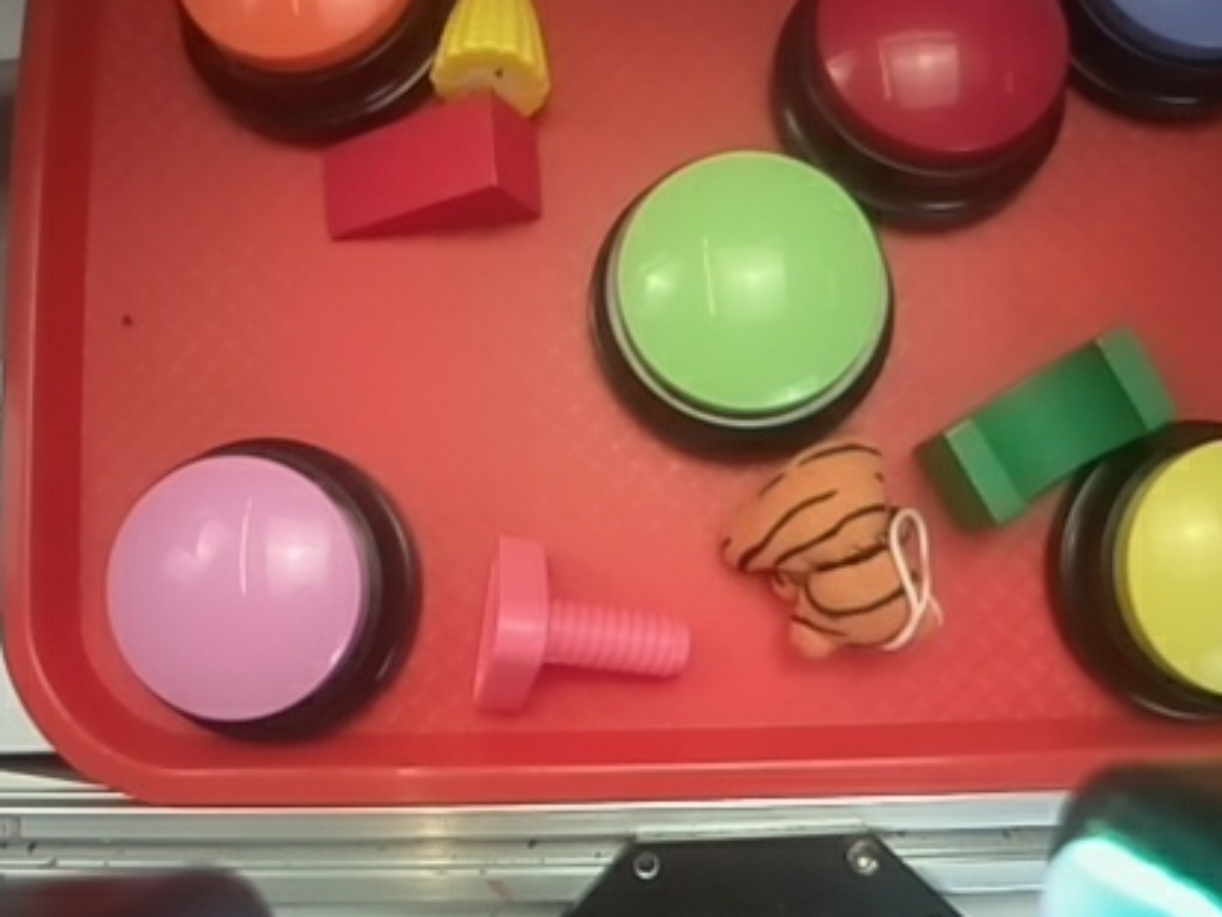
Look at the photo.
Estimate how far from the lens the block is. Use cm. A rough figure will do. About 27 centimeters.
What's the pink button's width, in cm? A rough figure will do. About 7 centimeters.
